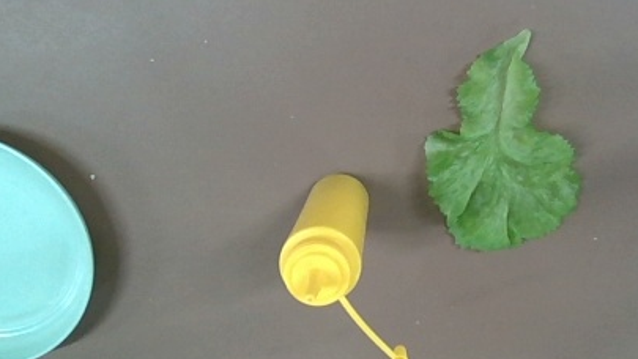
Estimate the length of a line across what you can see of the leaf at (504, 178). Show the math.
Actual span ≈ 14.2 cm
Endpoints: (465, 76), (528, 239)
Span in pixels = sqrt((528 - 465)^2 + (239 - 76)^2) = 175 px
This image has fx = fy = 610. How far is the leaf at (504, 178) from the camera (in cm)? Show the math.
Depth = focal length * actual span / span in pixels = 610 * 14.2 / 175 = 49.5 cm
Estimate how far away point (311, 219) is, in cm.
37.1
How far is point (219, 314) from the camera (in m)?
0.510
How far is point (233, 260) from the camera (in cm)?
49.8
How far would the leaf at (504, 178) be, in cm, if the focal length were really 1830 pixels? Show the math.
Depth = focal length * actual span / span in pixels = 1830 * 14.2 / 175 = 148.5 cm
